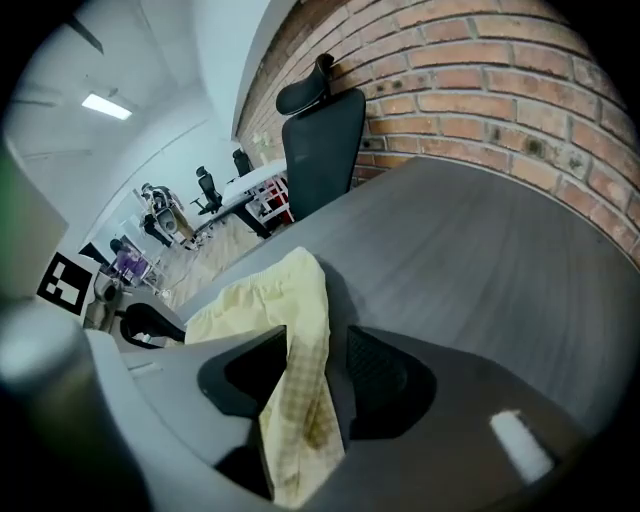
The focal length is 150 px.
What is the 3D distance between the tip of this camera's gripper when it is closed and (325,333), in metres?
0.016

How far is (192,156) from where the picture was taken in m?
2.279

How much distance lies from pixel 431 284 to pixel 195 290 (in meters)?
2.291

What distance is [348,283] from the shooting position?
157mm

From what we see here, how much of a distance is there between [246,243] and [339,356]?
2.030m

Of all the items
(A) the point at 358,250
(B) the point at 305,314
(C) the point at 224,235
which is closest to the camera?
(B) the point at 305,314

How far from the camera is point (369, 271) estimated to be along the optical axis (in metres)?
0.158

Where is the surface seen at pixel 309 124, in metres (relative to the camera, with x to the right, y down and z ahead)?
(-0.033, -0.484, 0.466)

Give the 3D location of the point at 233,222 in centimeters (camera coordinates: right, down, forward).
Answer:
(-162.8, -58.9, 264.5)

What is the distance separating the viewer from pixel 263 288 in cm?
14.6

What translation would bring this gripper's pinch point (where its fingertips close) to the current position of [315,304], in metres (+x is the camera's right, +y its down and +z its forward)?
(0.005, -0.011, 0.013)

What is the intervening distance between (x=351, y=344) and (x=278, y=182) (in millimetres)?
1090

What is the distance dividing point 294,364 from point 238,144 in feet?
12.755

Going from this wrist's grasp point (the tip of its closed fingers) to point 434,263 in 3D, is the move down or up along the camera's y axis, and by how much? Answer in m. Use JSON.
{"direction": "up", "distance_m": 0.042}

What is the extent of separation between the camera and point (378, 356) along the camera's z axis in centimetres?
6.3

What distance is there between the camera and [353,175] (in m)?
0.642

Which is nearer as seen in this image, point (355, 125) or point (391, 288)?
point (391, 288)

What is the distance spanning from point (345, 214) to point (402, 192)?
0.381 feet

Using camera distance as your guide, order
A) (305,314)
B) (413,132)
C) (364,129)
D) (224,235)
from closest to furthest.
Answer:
1. (305,314)
2. (413,132)
3. (364,129)
4. (224,235)

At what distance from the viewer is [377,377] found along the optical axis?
0.062 meters

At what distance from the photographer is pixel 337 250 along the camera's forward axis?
19.7 cm

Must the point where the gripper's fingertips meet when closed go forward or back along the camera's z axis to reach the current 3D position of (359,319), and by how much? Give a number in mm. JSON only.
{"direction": "forward", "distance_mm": 20}

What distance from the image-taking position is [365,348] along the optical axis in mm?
73

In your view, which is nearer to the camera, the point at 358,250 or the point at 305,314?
the point at 305,314

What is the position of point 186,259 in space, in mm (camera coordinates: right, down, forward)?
(-2575, 124, 2395)

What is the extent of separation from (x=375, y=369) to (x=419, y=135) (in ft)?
1.709

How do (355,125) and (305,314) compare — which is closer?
(305,314)
